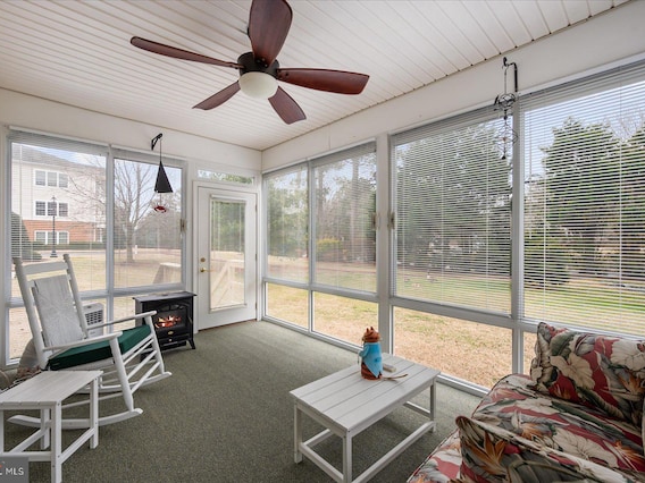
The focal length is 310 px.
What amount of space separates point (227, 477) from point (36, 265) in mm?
2147

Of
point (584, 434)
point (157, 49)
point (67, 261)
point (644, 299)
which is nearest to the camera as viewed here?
point (584, 434)

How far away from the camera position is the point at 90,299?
3629 mm

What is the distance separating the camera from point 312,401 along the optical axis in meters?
1.77

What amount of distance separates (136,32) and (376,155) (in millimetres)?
2460

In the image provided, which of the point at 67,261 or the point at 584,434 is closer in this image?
the point at 584,434

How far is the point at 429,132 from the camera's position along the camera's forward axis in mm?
3130

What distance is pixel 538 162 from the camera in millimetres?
2479

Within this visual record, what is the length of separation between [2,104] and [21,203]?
3.29ft

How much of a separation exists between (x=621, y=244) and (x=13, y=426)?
442 centimetres

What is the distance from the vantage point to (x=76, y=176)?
3525 millimetres

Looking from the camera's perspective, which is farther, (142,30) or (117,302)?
(117,302)

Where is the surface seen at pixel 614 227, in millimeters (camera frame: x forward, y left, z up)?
(2159, -1967, 95)

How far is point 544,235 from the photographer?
8.04ft

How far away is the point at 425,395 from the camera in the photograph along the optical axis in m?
2.75

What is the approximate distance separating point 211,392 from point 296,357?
1081 millimetres

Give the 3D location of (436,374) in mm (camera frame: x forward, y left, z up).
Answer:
(2171, -784, -921)

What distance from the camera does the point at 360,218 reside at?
3.81 metres

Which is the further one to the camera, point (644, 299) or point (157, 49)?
point (644, 299)

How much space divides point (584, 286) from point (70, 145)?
5115mm

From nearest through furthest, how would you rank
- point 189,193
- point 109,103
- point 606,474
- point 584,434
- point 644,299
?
point 606,474, point 584,434, point 644,299, point 109,103, point 189,193

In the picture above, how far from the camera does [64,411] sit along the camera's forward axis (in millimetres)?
2424

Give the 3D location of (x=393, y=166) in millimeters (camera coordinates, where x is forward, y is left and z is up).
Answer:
(3449, -775, 830)
